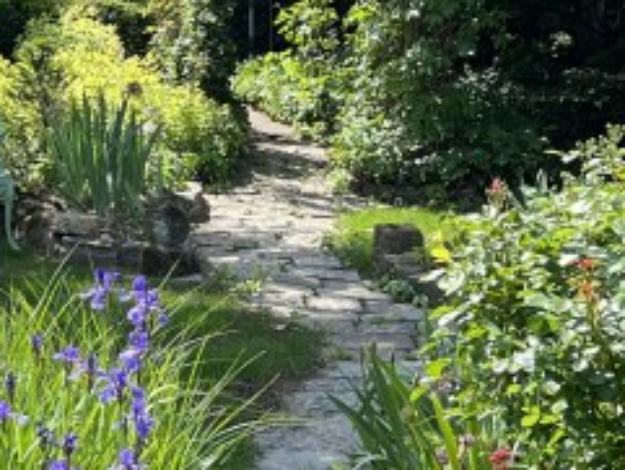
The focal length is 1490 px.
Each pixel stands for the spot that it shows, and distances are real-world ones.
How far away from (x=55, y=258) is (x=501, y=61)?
4.31 m

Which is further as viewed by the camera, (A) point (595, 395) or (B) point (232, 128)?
(B) point (232, 128)

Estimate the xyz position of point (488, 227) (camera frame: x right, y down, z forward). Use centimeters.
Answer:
(35, -2, 304)

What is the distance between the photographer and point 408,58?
1005 cm

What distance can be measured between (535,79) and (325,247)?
313 cm

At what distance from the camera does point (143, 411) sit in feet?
9.87

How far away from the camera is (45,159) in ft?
27.4

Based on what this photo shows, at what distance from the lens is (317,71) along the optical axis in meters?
12.6

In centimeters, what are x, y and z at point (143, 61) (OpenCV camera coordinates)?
(-155, -159, 1358)

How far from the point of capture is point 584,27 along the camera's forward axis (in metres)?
10.9

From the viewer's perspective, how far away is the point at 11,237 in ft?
24.4

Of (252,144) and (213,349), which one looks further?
(252,144)

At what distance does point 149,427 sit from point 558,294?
87 cm

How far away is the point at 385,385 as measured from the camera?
3883mm

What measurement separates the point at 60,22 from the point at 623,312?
41.2 feet

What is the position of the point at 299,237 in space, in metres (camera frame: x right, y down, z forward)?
(-0.08, 0.01, 8.51)

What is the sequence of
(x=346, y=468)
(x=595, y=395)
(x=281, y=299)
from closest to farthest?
(x=595, y=395)
(x=346, y=468)
(x=281, y=299)

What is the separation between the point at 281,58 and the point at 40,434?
1099cm

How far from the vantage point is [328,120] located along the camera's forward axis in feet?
41.5

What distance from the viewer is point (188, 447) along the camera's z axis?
363 centimetres

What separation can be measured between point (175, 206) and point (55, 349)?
13.1ft

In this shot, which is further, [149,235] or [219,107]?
[219,107]

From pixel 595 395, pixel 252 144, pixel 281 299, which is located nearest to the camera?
pixel 595 395
